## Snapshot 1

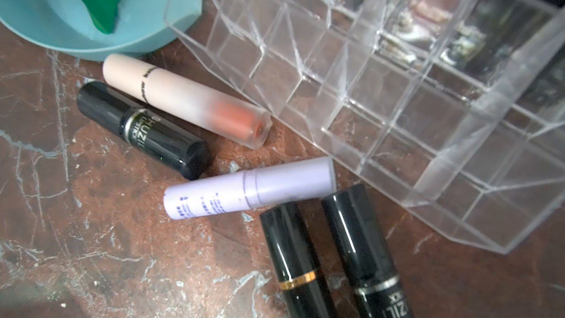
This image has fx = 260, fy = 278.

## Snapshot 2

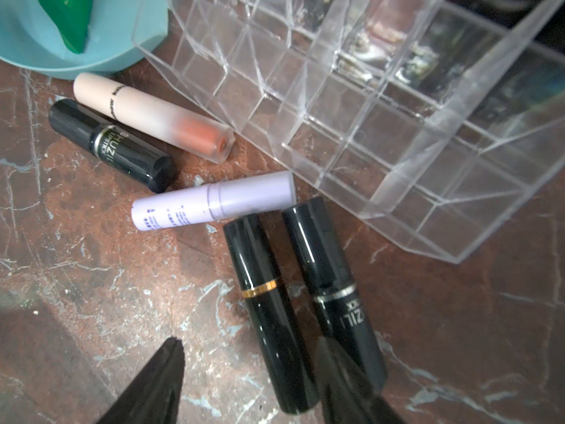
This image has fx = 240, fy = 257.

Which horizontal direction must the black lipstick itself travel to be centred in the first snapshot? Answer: right
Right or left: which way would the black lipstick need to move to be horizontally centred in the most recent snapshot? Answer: right
